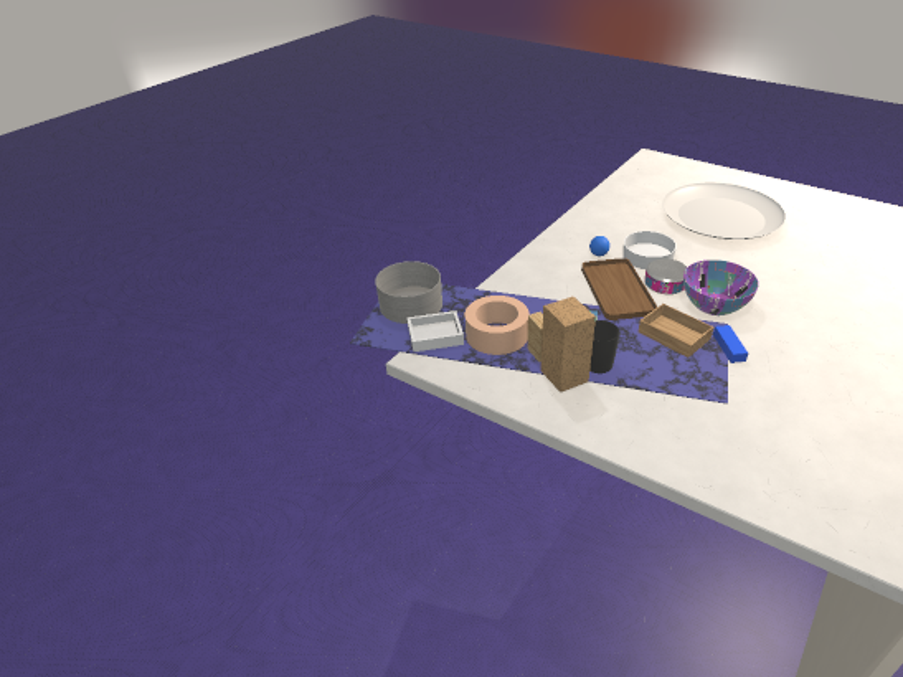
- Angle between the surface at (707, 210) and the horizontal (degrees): 0 degrees
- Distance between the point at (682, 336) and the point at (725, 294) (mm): 169 millimetres
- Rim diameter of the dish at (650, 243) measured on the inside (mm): 104 millimetres
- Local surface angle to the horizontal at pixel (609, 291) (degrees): 1 degree
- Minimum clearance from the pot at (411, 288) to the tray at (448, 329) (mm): 11 millimetres
